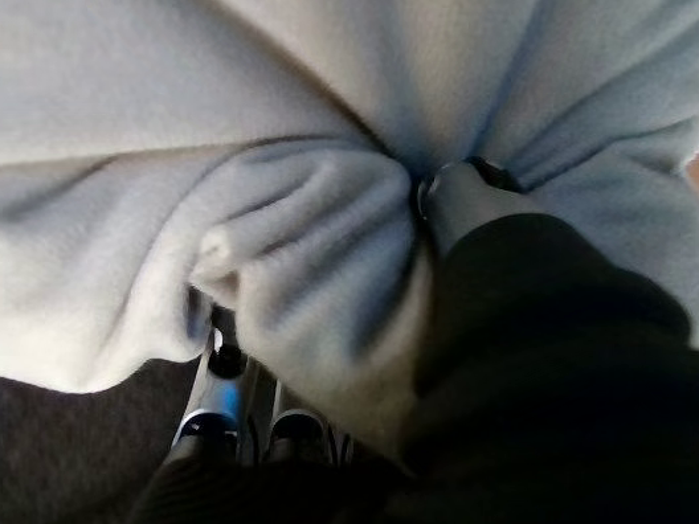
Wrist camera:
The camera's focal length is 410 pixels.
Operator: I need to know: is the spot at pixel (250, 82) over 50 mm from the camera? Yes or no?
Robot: yes
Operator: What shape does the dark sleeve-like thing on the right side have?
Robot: It is roughly tube-shaped, like a thick, rounded cylinder.
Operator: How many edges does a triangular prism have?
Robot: Nine edges
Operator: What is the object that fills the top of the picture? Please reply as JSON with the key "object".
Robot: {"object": "pale grey cloth"}
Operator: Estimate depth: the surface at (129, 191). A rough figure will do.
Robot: roughly 72 mm
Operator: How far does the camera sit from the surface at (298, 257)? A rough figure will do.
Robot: roughly 71 mm
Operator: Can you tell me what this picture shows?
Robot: A close-up of robotic grippers at a large piece of soft, pale grey material, with one gripper pinching it into folds and dark sleeve-like coverings below.
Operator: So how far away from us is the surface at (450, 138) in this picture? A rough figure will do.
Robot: roughly 81 mm
